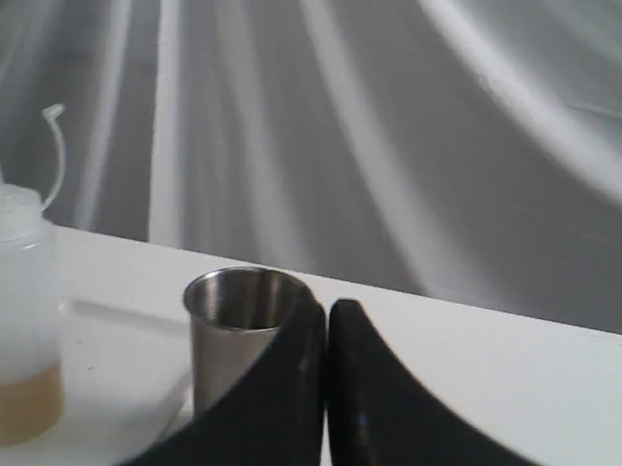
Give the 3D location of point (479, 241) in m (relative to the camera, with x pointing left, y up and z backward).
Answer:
(-0.291, -0.014, -0.998)

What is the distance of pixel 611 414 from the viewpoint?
54.1 centimetres

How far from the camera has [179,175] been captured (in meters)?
1.088

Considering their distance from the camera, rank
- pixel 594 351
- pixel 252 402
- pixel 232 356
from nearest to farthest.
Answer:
1. pixel 252 402
2. pixel 232 356
3. pixel 594 351

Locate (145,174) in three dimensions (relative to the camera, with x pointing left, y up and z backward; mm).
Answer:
(312, 111, -1099)

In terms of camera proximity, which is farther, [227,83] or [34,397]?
[227,83]

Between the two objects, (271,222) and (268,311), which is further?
(271,222)

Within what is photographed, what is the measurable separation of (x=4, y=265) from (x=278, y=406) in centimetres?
36.2

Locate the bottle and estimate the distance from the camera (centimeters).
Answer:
[4,291], 38.9 centimeters

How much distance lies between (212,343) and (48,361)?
0.139 m

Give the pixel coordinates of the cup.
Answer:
[230,323]

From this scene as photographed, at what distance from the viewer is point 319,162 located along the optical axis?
1.015 metres

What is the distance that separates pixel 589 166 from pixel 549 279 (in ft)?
0.673

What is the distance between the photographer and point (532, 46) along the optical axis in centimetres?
87.3

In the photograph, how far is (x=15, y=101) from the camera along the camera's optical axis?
1115mm

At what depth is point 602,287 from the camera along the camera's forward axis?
3.208 ft

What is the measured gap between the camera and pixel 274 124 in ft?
3.320

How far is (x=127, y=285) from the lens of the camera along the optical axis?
2.096 ft

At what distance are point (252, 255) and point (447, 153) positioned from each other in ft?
1.355
